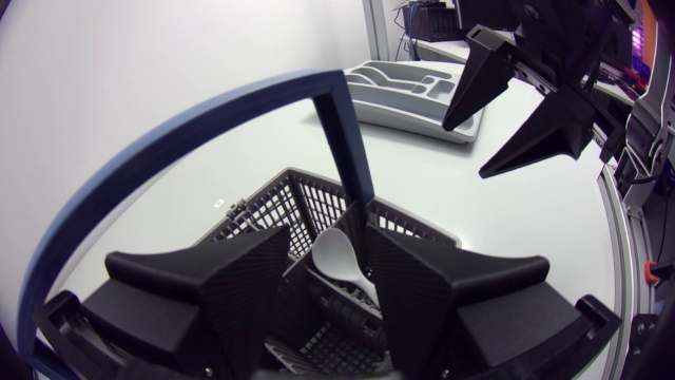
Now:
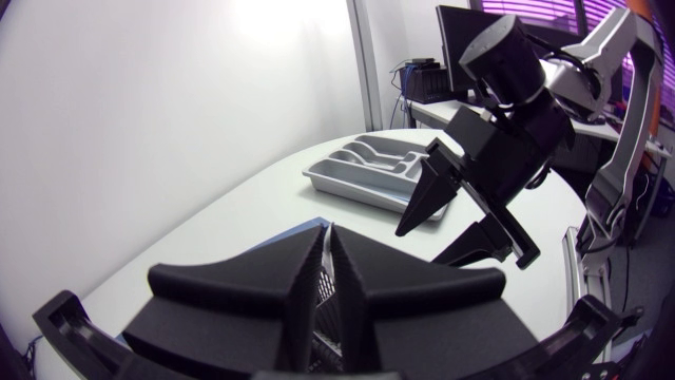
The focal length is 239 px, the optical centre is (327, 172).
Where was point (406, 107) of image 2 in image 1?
[411, 46]
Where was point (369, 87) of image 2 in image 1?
[375, 16]
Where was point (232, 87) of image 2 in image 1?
[224, 16]
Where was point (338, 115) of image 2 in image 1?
[339, 49]
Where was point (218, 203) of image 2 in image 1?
[211, 141]
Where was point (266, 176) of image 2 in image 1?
hidden
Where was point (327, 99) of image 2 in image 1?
[328, 32]
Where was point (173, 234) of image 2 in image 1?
[161, 182]
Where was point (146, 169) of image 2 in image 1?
[128, 111]
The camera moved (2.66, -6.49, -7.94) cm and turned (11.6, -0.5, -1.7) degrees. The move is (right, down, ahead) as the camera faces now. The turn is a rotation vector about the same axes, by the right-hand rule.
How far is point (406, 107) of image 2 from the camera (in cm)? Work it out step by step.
Same point in image 1: (411, 46)
Lens distortion: too large to triangulate
Depth by eye ≈ 136.6 cm
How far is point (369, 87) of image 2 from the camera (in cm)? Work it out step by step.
Same point in image 1: (375, 16)
Lens distortion: too large to triangulate
Depth by eye ≈ 90.3 cm
